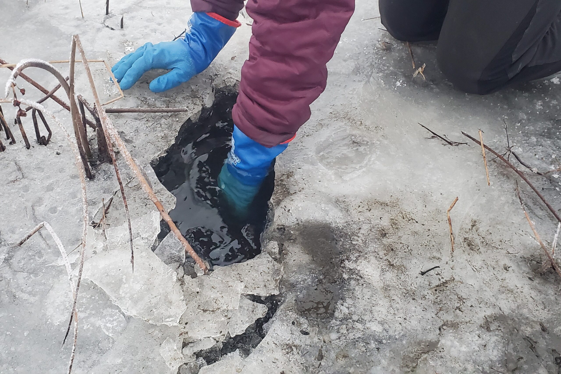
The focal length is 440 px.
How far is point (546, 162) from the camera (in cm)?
136.4
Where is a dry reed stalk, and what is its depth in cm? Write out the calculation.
Position in the image: (132, 162)
Opposite edges: (73, 38), (204, 272)
Apparent size = sqrt((204 - 73)**2 + (272 - 38)**2) = 268 px
True size ~ 49.4 cm
Depth = focal length * true size / apparent size = 440 * 49.4 / 268 = 81.1 cm
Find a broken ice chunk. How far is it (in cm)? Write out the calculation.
Position in the image: (139, 284)
Opposite edges: (93, 256), (182, 312)
Apparent size = sqrt((182 - 93)**2 + (312 - 256)**2) = 105 px
True size ~ 25.4 cm
Depth = focal length * true size / apparent size = 440 * 25.4 / 105 = 106.4 cm
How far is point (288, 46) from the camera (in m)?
1.141
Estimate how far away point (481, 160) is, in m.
1.391
